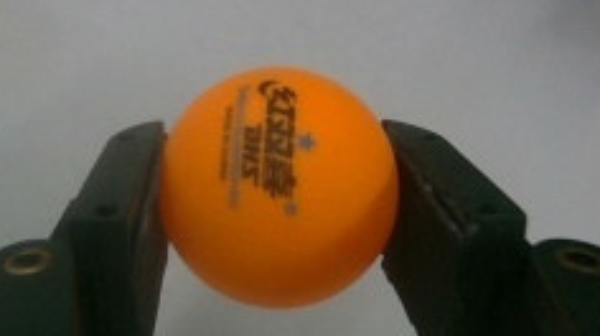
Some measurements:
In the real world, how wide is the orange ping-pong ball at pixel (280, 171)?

Around 3.4 cm across.

